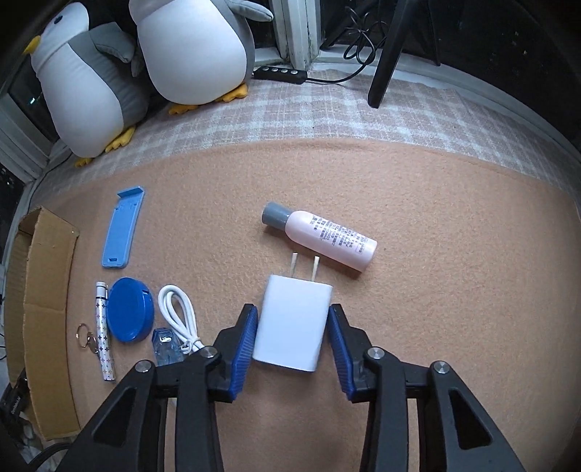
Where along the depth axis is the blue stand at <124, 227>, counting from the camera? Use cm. About 16.0 centimetres from the camera.
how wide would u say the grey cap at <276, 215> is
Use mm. Something like 17 millimetres.
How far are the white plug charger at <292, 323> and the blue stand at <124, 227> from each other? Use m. approx 0.171 metres
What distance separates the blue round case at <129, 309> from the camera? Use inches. Approximately 5.0 inches.
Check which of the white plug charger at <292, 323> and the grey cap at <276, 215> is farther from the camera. The grey cap lies farther out.
